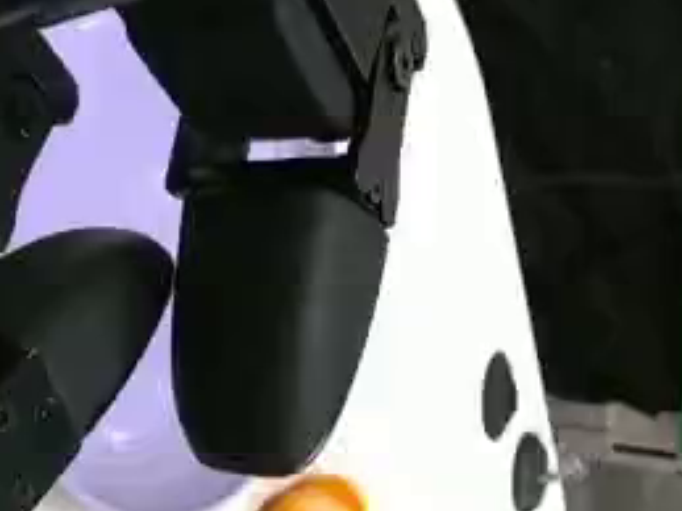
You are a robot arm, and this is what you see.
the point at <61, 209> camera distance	31 centimeters.
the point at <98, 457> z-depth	33 centimeters.
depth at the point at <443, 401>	59 centimeters.
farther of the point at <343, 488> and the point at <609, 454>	The point at <609, 454>.
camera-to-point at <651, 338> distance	99 centimeters.
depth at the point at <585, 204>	97 centimeters.
